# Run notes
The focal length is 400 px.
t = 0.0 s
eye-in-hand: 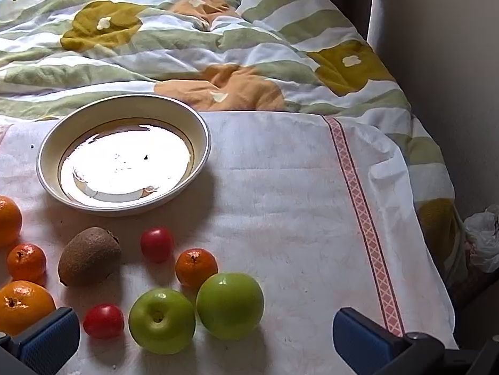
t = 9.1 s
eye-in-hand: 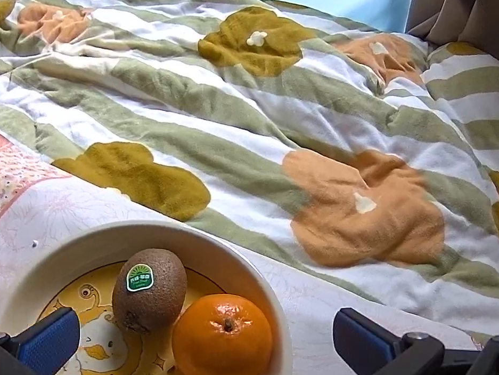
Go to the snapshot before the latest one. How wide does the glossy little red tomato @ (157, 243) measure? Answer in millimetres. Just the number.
32
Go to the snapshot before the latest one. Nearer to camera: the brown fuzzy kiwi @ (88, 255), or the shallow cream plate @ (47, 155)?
brown fuzzy kiwi
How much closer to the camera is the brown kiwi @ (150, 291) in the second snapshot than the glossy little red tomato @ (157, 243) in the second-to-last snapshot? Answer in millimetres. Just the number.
117
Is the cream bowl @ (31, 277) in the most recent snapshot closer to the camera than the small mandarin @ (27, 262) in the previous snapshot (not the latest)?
Yep.
